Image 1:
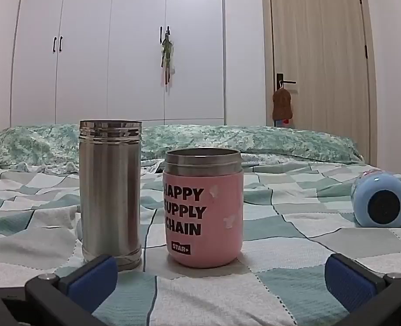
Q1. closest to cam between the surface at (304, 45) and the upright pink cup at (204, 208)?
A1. upright pink cup at (204, 208)

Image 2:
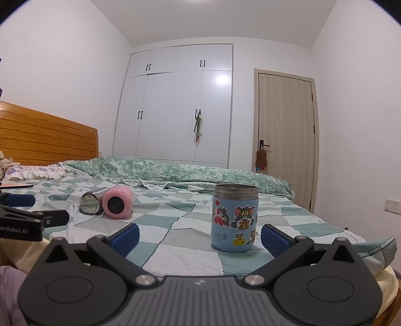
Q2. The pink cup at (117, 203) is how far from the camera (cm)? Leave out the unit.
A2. 43.2

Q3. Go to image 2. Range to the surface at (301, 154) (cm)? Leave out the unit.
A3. 216.8

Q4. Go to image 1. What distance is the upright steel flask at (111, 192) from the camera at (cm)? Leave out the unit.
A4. 30.0

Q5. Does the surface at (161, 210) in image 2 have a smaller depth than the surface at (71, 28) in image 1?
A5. yes

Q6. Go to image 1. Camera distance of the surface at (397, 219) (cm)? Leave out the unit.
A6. 36.9

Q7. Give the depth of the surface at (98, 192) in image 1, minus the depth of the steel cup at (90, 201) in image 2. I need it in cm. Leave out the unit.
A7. -13.6

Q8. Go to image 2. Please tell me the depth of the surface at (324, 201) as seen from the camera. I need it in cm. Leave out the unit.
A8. 193.2

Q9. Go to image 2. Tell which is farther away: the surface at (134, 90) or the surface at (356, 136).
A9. surface at (134, 90)

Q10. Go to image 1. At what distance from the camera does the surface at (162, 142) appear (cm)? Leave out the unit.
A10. 119.4

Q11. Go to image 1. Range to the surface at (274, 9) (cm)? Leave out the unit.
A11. 227.7

